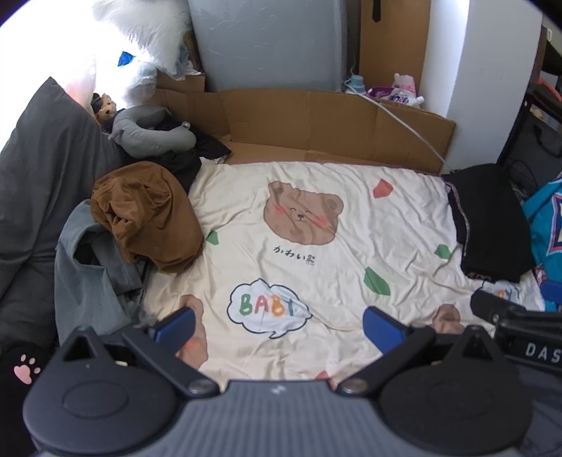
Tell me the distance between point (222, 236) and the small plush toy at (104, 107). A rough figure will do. I'd say 60 centimetres.
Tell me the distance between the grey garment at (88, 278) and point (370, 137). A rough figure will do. I'd say 86 centimetres.
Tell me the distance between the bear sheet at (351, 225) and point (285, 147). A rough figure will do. I'd say 40 centimetres.
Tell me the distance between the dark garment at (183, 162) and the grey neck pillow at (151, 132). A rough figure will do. I'd say 14 centimetres.
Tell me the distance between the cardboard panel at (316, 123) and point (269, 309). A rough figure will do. I'd say 58 centimetres.
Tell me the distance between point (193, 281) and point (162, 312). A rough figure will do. I'd say 10 centimetres.
